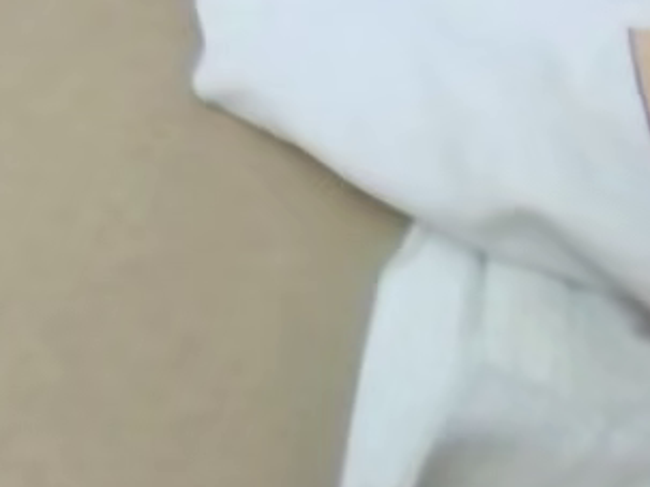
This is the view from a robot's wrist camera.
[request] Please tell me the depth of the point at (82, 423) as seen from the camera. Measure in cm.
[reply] 22.5
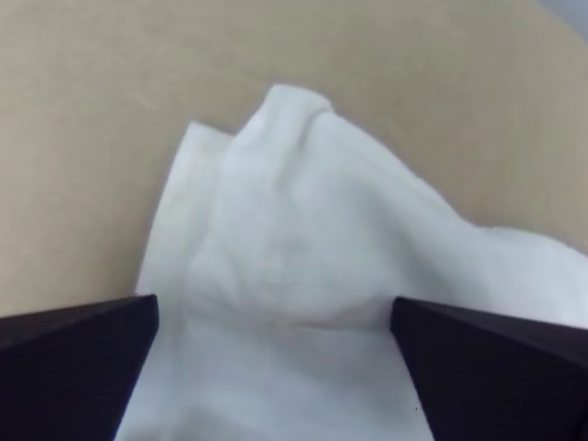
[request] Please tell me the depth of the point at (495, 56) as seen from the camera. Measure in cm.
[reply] 19.7
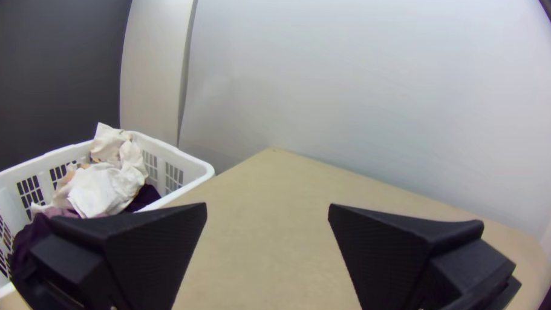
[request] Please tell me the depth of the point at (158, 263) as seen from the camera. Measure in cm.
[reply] 5.8
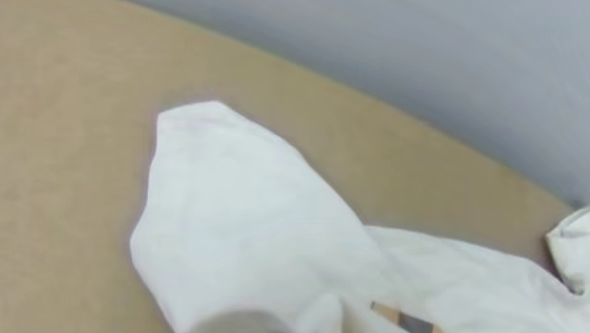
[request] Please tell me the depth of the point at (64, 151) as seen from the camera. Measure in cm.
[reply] 29.0
